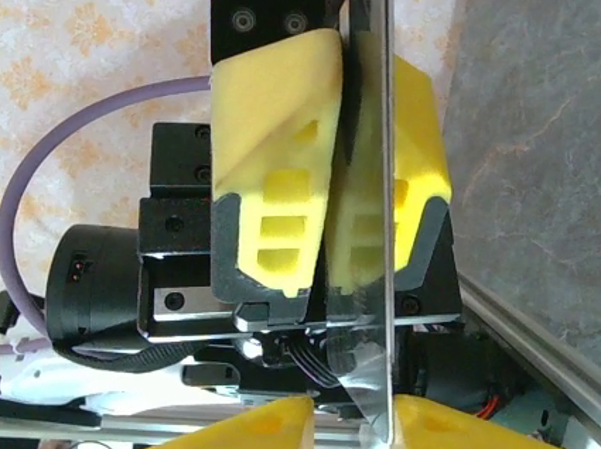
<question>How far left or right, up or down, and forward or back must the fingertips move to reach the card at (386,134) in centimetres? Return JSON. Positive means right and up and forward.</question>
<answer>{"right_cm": 0.5, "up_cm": 4.5, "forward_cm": 1.7}</answer>
